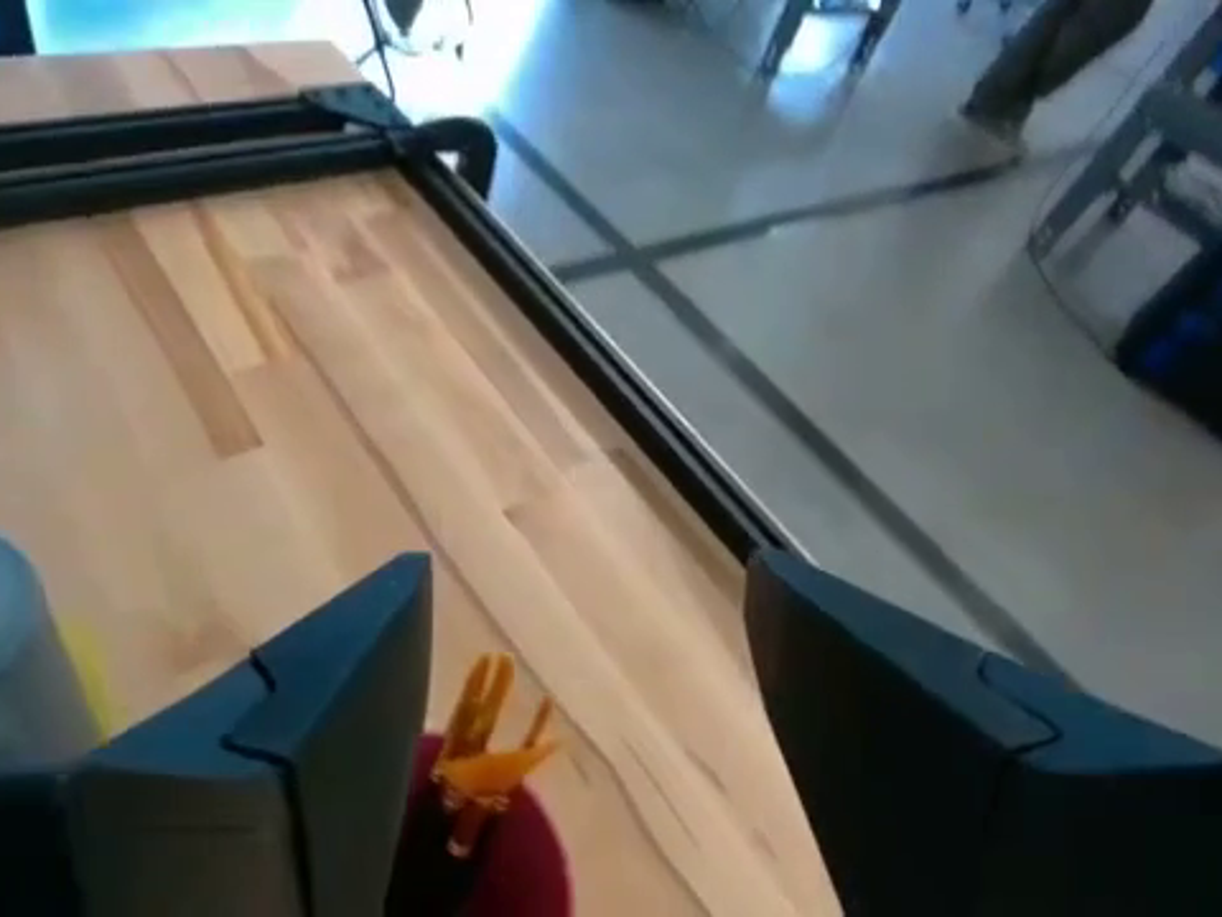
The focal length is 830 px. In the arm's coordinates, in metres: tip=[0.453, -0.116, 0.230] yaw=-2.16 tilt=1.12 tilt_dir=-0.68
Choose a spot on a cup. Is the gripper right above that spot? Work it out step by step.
Cup: at (482, 854)
Going straight down, the gripper lands at: (479, 884)
Gap right in the picture: about 0.001 m
Gap up in the picture: about 0.006 m
Picture right, in the arm's axes = (cos(yaw), sin(yaw)) = (cos(-2.16), sin(-2.16)) = (-0.556, -0.831)
Picture up, in the arm's axes = (-sin(yaw), cos(yaw)) = (0.831, -0.556)
Move = gap right * picture right + gap up * picture up = 0.001 * (-0.556, -0.831) + 0.006 * (0.831, -0.556) = (0.004, -0.004) m
Target = tip + move = (0.453, -0.116) + (0.004, -0.004) = (0.457, -0.120) m
Distance to move = sqrt(0.004^2 + (-0.004)^2) = 0.006 m
Lined up (within 0.02 m)? 0.006 < 0.02, so yes
